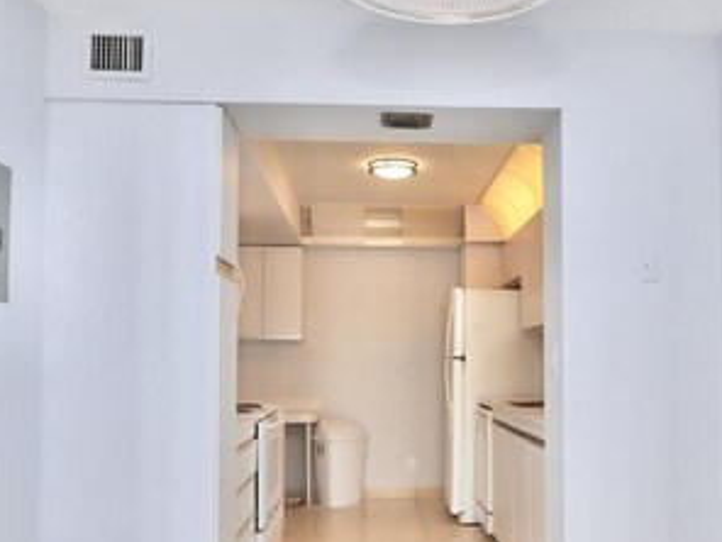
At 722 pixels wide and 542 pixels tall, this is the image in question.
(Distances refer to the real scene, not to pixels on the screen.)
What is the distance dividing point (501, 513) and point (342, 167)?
7.54 feet

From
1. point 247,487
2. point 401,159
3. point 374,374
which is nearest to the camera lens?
point 247,487

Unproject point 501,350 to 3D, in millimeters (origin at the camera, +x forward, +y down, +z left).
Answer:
(5629, 539, -958)

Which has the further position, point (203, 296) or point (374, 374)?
point (374, 374)

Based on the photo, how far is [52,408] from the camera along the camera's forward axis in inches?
117

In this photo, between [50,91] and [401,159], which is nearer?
[50,91]

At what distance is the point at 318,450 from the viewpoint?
247 inches

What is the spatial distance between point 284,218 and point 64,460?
9.14 feet

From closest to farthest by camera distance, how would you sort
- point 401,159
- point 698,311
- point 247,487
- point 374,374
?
1. point 698,311
2. point 247,487
3. point 401,159
4. point 374,374

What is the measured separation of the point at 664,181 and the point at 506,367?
9.10 ft

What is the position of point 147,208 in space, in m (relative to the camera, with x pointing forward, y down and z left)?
(3.04, -0.21, 0.73)

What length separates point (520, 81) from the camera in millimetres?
3052

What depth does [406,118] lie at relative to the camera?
10.5 ft

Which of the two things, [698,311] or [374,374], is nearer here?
[698,311]

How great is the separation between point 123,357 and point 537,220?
2.70 meters

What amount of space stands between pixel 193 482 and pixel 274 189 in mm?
2139

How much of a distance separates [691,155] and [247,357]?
443cm

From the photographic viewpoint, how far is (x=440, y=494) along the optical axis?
6549 mm

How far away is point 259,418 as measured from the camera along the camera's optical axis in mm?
4017

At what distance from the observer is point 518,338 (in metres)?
5.64

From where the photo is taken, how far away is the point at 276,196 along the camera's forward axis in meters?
4.89

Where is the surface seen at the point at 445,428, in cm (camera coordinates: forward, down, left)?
(629, 119, -64)

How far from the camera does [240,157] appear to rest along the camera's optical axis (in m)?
3.84
